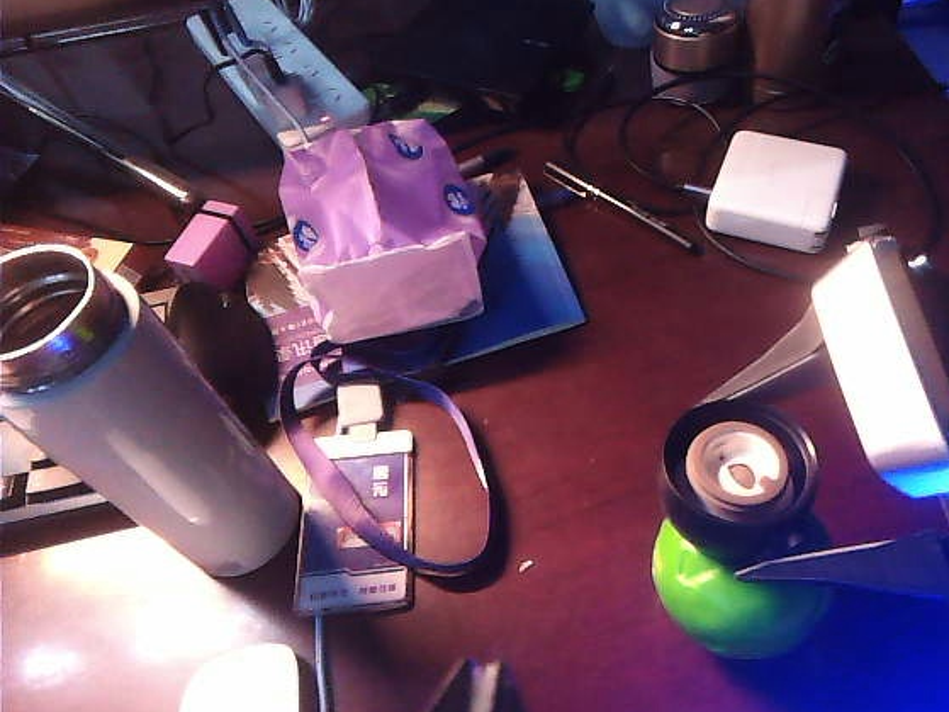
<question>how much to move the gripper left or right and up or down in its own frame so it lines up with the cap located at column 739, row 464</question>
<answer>right 8.3 cm; down 11.2 cm</answer>
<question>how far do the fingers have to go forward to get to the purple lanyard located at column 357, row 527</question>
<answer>26.0 cm</answer>
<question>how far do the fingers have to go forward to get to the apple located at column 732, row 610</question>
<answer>17.2 cm</answer>
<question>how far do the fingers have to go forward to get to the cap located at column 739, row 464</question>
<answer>19.6 cm</answer>
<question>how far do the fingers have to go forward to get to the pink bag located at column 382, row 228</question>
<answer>35.1 cm</answer>
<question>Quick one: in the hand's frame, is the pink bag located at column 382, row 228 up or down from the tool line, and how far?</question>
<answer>down 6.3 cm</answer>
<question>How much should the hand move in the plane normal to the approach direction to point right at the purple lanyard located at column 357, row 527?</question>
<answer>left 10.3 cm; down 20.2 cm</answer>
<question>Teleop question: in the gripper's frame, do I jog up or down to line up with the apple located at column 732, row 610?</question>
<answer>down</answer>
